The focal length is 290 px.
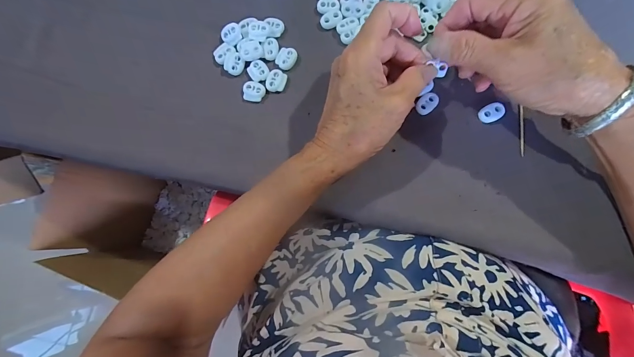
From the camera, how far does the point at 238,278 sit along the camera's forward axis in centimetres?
24.0

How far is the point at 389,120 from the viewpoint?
0.214m

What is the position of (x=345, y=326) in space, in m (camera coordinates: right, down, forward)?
(0.020, 0.107, 0.208)

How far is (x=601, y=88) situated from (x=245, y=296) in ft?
1.167

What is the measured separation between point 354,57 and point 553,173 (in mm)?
197

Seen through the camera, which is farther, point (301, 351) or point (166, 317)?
point (166, 317)

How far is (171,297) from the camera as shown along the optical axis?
223 millimetres

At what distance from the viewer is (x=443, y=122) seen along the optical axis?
26.7cm

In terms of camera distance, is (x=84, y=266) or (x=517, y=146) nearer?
(x=517, y=146)

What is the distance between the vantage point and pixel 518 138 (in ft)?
0.848

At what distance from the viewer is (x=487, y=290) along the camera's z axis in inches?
9.05

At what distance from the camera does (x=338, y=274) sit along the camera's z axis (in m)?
0.248

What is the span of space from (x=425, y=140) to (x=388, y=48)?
0.286 feet

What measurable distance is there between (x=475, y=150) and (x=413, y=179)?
0.196ft

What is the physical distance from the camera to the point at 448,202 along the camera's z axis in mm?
258

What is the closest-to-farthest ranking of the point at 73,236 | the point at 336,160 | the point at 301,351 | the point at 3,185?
1. the point at 301,351
2. the point at 336,160
3. the point at 73,236
4. the point at 3,185

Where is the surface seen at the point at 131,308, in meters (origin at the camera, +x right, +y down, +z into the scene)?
(-0.144, 0.101, 0.226)

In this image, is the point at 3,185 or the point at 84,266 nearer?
the point at 84,266

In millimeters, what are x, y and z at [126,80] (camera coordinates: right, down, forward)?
(-280, -144, 426)

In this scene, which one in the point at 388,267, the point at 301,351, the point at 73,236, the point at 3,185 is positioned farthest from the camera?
the point at 3,185

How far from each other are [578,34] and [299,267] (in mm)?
280

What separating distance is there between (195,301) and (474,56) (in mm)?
276

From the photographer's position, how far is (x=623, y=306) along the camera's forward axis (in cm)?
27.0
